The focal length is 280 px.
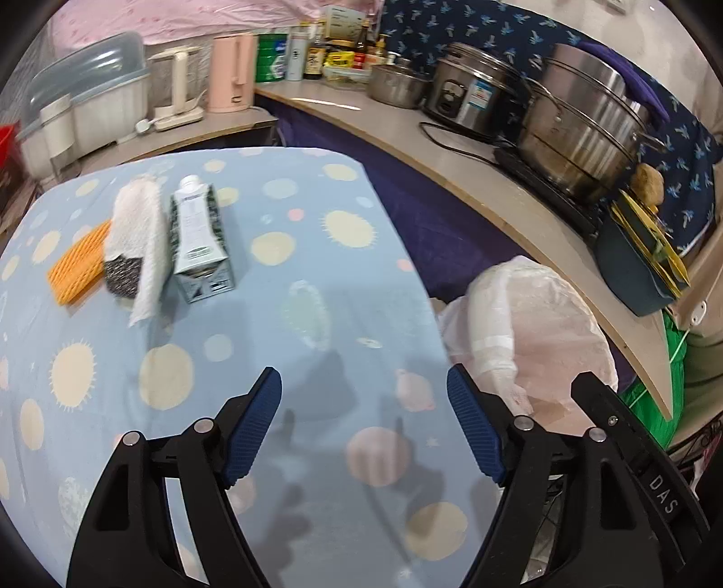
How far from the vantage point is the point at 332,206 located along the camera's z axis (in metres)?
0.337

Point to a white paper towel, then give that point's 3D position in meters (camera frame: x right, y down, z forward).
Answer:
(140, 244), at (-0.179, -0.040, 0.170)

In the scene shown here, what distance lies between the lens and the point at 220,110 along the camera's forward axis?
22.74 inches

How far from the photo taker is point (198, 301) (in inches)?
8.51

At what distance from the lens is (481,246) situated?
496 mm

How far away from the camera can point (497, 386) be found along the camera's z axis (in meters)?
0.197

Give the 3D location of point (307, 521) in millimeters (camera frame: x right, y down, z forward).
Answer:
(-36, 151, 136)

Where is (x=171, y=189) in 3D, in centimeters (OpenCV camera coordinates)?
(-25.6, -13.9, 28.9)

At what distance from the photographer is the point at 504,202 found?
409 millimetres

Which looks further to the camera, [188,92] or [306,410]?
[188,92]

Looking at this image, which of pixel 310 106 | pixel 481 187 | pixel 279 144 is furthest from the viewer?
pixel 279 144

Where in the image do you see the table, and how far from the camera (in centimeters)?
(294, 317), 23.2 centimeters

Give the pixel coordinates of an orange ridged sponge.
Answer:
[79, 265]

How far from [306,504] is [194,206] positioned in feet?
0.867

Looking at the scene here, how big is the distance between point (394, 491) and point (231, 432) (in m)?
0.152

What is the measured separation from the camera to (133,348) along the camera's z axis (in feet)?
0.556

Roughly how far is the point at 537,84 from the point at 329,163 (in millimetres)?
419

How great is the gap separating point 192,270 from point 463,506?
286mm

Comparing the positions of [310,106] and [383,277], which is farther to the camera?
[310,106]

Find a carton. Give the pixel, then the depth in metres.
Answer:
(199, 244), 0.196 metres

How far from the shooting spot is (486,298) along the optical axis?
24.3 cm
